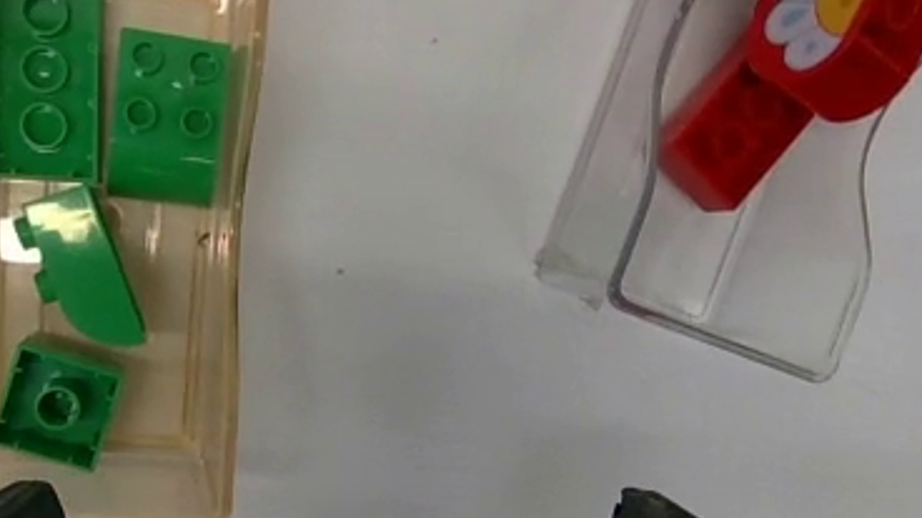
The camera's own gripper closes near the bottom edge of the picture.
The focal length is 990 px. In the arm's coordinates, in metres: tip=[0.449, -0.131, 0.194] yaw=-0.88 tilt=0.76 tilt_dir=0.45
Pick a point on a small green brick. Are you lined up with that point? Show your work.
Small green brick: at (61, 404)
Going straight down, the gripper lands at: (221, 377)
Gap right in the picture ≈ -0.049 m
Gap up in the picture ≈ -0.005 m
Picture right, in the arm's axes = (cos(yaw), sin(yaw)) = (cos(-0.88), sin(-0.88)) = (0.637, -0.771)
Picture up, in the arm's axes = (-sin(yaw), cos(yaw)) = (0.771, 0.637)
Move = gap right * picture right + gap up * picture up = -0.049 * (0.637, -0.771) + (-0.005) * (0.771, 0.637) = (-0.035, 0.035) m
Goal = tip + move = (0.449, -0.131) + (-0.035, 0.035) = (0.414, -0.096) m
Length of the move = sqrt((-0.035)^2 + 0.035^2) = 0.049 m
Lined up (within 0.02 m)? 0.049 >= 0.02, so no
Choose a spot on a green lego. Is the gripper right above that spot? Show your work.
Green lego: at (171, 93)
Going straight down, the gripper lands at: (221, 377)
Gap right in the picture ≈ -0.015 m
Gap up in the picture ≈ 0.084 m
Picture right, in the arm's axes = (cos(yaw), sin(yaw)) = (cos(-0.88), sin(-0.88)) = (0.637, -0.771)
Picture up, in the arm's axes = (-sin(yaw), cos(yaw)) = (0.771, 0.637)
Move = gap right * picture right + gap up * picture up = -0.015 * (0.637, -0.771) + 0.084 * (0.771, 0.637) = (0.055, 0.065) m
Goal = tip + move = (0.449, -0.131) + (0.055, 0.065) = (0.504, -0.066) m
Length of the move = sqrt(0.055^2 + 0.065^2) = 0.085 m
Lined up (within 0.02 m)? 0.085 >= 0.02, so no
